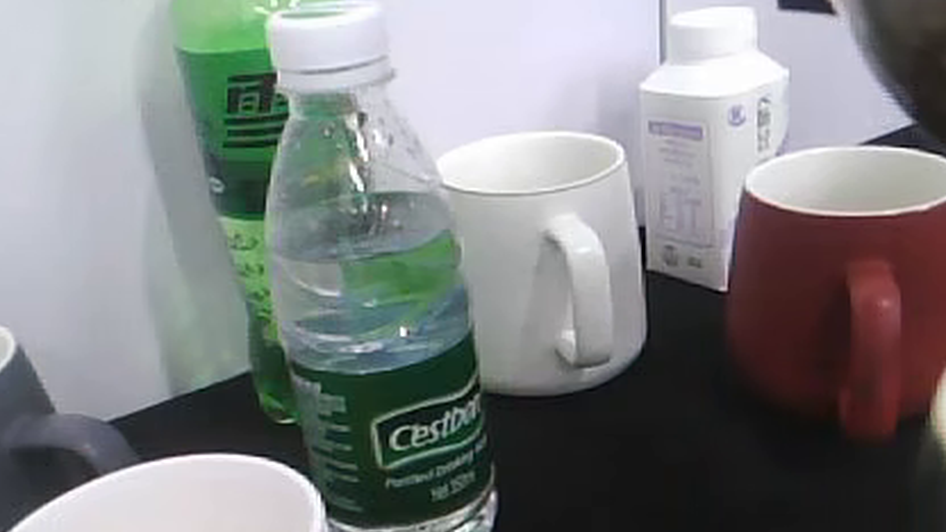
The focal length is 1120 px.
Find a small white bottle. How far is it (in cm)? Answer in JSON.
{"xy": [712, 130], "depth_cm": 50.8}
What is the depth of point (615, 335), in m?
0.45
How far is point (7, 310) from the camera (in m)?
0.43
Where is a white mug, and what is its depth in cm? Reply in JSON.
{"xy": [542, 255], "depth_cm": 42.6}
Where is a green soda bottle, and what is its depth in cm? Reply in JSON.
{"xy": [235, 85], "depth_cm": 37.0}
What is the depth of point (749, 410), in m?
0.42
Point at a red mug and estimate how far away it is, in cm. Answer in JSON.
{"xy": [849, 267], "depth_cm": 37.6}
